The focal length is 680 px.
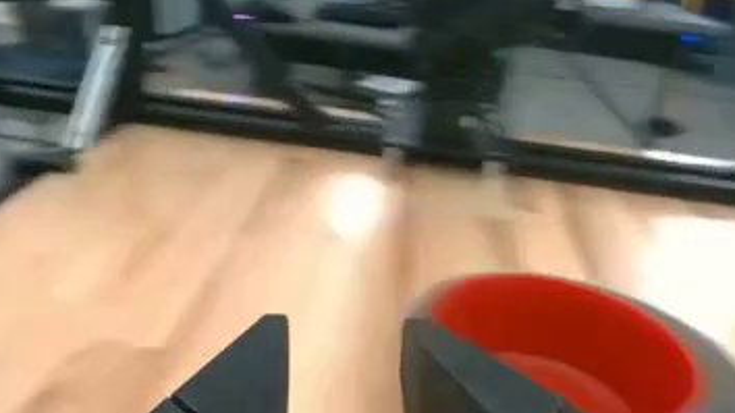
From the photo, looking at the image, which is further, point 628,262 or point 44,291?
point 628,262

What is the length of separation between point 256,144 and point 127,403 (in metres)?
0.445

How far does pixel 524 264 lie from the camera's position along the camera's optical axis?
1.769 ft

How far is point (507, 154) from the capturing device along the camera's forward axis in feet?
2.456

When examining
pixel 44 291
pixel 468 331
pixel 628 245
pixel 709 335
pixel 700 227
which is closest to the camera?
pixel 468 331

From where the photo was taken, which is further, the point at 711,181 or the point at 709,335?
the point at 711,181

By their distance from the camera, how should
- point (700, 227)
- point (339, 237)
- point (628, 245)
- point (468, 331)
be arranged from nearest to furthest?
point (468, 331) → point (339, 237) → point (628, 245) → point (700, 227)

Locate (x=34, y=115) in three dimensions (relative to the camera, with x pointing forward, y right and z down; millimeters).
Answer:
(770, -398, -110)

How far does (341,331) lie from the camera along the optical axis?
0.419 m

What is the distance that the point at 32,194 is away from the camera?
55.1cm

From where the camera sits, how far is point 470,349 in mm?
93

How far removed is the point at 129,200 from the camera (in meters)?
0.562

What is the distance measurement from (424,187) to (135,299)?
33.3cm

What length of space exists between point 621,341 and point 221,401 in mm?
313

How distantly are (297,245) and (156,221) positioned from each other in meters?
0.117

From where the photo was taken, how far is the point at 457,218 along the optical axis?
608mm

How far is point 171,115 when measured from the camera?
2.519 feet

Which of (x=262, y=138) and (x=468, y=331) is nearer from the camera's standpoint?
(x=468, y=331)

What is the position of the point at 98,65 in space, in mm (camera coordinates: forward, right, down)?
(702, -289, -152)

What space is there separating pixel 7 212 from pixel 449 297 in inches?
14.67

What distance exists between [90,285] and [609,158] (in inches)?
22.95

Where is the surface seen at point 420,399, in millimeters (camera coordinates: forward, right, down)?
(94, 7, 27)

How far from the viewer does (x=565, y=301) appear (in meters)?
0.363
